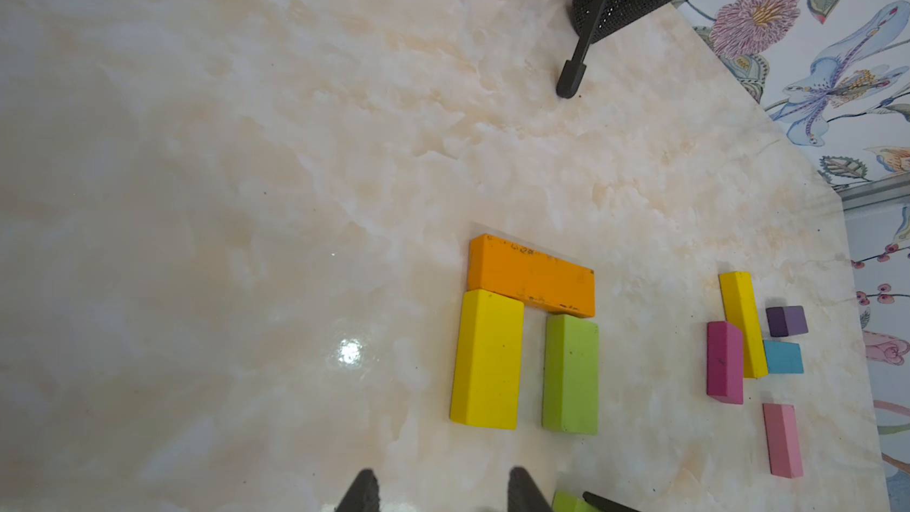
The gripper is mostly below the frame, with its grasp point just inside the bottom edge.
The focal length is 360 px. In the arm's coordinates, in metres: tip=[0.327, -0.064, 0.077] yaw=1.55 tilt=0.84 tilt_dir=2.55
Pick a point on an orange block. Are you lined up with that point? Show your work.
Orange block: at (531, 274)
Going straight down, the gripper lands at: (362, 445)
Offset right in the picture ≈ 0.086 m
Offset up in the picture ≈ 0.076 m
Picture right, in the arm's axes = (cos(yaw), sin(yaw)) = (cos(1.55), sin(1.55)) = (0.021, 1.000)
Picture up, in the arm's axes = (-sin(yaw), cos(yaw)) = (-1.000, 0.021)
Move = offset right × picture right + offset up × picture up = 0.086 × (0.021, 1.000) + 0.076 × (-1.000, 0.021) = (-0.074, 0.088) m
Target = tip + move = (0.327, -0.064) + (-0.074, 0.088) = (0.253, 0.024) m
Distance to move = √((-0.074)² + 0.088²) = 0.115 m
Lined up (within 0.02 m)? 0.115 ≥ 0.02, so no
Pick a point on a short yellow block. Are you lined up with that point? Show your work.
Short yellow block: at (486, 360)
Going straight down, the gripper lands at: (362, 445)
Offset right in the picture ≈ 0.054 m
Offset up in the picture ≈ 0.033 m
Picture right, in the arm's axes = (cos(yaw), sin(yaw)) = (cos(1.55), sin(1.55)) = (0.021, 1.000)
Picture up, in the arm's axes = (-sin(yaw), cos(yaw)) = (-1.000, 0.021)
Move = offset right × picture right + offset up × picture up = 0.054 × (0.021, 1.000) + 0.033 × (-1.000, 0.021) = (-0.032, 0.055) m
Target = tip + move = (0.327, -0.064) + (-0.032, 0.055) = (0.295, -0.009) m
Distance to move = √((-0.032)² + 0.055²) = 0.064 m
Lined up (within 0.02 m)? 0.064 ≥ 0.02, so no
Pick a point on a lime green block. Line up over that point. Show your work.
Lime green block: at (569, 373)
Going straight down, the gripper lands at: (362, 445)
Offset right in the picture ≈ 0.112 m
Offset up in the picture ≈ 0.026 m
Picture right, in the arm's axes = (cos(yaw), sin(yaw)) = (cos(1.55), sin(1.55)) = (0.021, 1.000)
Picture up, in the arm's axes = (-sin(yaw), cos(yaw)) = (-1.000, 0.021)
Move = offset right × picture right + offset up × picture up = 0.112 × (0.021, 1.000) + 0.026 × (-1.000, 0.021) = (-0.024, 0.113) m
Target = tip + move = (0.327, -0.064) + (-0.024, 0.113) = (0.303, 0.049) m
Distance to move = √((-0.024)² + 0.113²) = 0.116 m
Lined up before moving (within 0.02 m)? 0.116 ≥ 0.02, so no
